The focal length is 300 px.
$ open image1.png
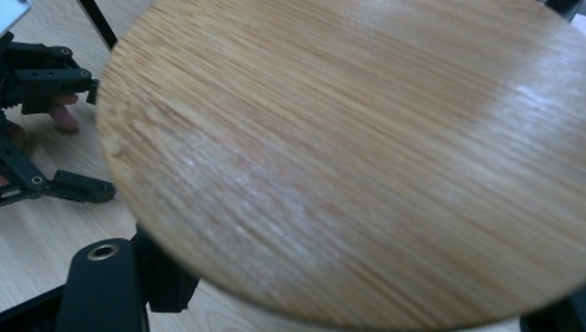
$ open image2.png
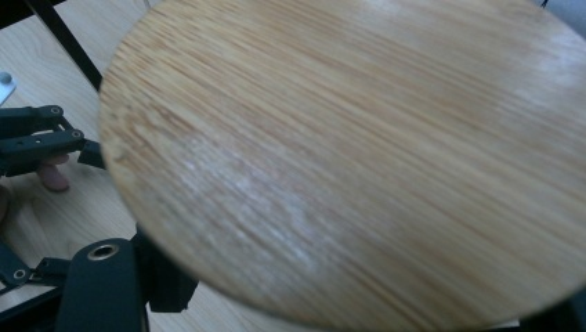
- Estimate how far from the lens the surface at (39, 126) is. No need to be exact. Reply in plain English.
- 0.22 meters or so.
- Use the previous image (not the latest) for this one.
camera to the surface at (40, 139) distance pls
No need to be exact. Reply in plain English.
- Maybe 0.27 meters.
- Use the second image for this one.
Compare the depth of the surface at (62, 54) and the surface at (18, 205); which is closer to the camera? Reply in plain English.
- Closer: the surface at (18, 205)
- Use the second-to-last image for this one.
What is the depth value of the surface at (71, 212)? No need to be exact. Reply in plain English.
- Its depth is about 0.23 meters.
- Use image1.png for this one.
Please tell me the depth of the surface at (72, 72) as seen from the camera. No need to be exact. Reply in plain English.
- 0.23 meters from the camera.
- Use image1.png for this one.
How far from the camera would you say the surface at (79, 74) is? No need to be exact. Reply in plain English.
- Close to 0.24 meters.
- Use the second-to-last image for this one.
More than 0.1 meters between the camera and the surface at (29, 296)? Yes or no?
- Yes
